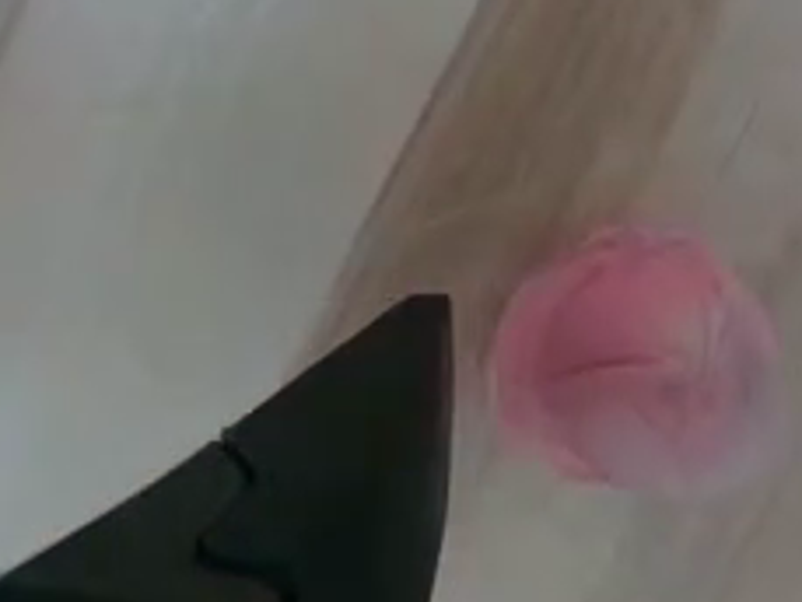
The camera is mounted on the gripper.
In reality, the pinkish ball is 33mm wide.
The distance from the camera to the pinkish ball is 127mm.
